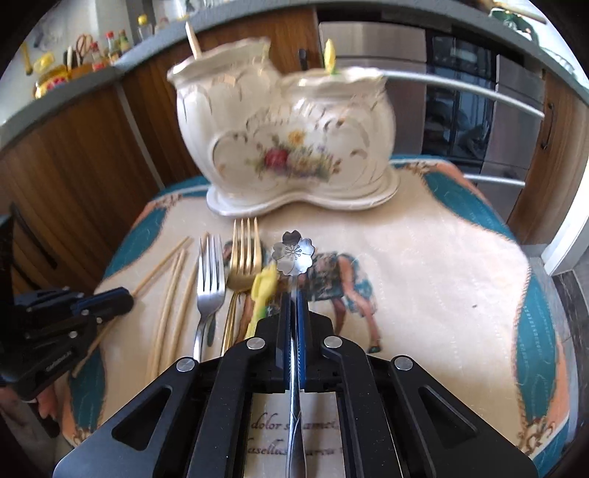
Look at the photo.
Operator: Between the surface at (x=123, y=157) and the surface at (x=398, y=253), which is nearer the lens?
Robot: The surface at (x=398, y=253).
Operator: What's the distance to the surface at (x=444, y=252) from the camera position in cm?
Robot: 14.9 cm.
Operator: Tell me which of the surface at (x=362, y=227) and the surface at (x=314, y=384) is more distant from the lens.
Robot: The surface at (x=362, y=227).
Operator: Q: distance between the surface at (x=444, y=252) and the surface at (x=313, y=192) in cm?
Robot: 11.9 cm.
